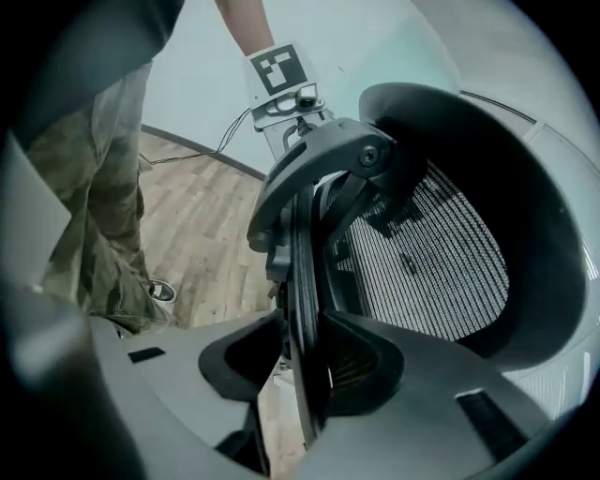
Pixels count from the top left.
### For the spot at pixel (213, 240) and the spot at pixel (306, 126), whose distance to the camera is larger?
the spot at pixel (213, 240)

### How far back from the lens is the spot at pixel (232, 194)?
50.7 in

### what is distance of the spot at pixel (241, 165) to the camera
59.7 in

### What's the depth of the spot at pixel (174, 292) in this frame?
25.4 in

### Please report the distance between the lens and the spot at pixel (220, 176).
51.5 in

